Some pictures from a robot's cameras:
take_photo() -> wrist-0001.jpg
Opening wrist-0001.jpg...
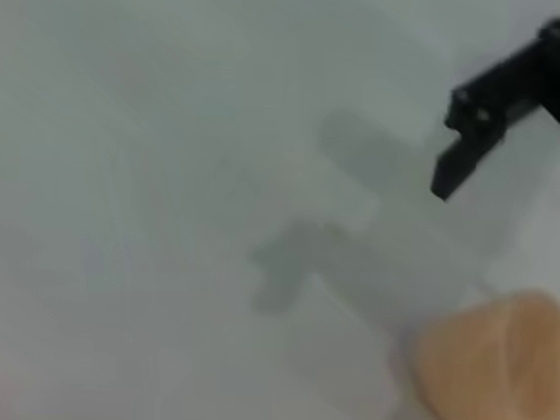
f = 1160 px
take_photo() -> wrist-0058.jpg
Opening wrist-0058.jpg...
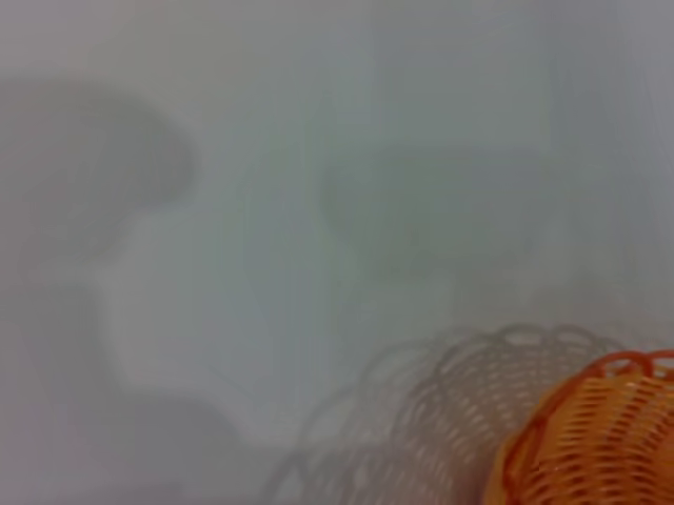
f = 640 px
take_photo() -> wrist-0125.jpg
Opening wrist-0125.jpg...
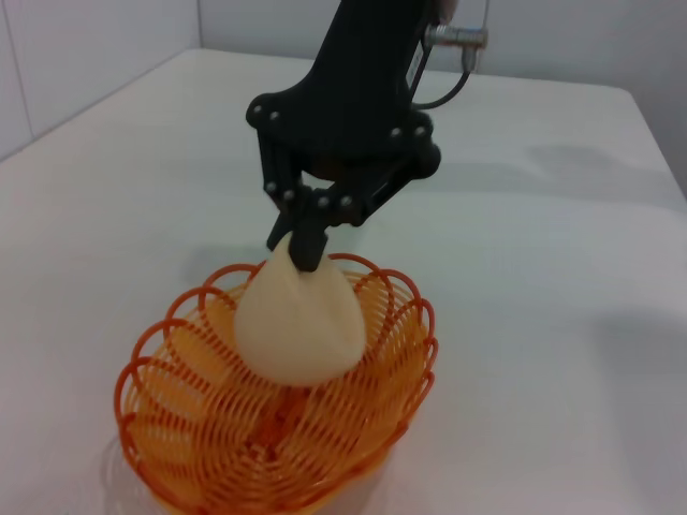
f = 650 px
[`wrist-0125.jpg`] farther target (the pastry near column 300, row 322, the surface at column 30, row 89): The surface at column 30, row 89.
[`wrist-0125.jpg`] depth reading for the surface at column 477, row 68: 0.888 meters.
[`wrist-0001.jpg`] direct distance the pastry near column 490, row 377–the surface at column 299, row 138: 0.178 meters.
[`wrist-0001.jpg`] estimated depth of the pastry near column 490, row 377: 0.423 meters.
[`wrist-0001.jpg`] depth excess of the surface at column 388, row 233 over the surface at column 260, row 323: 0.084 meters.
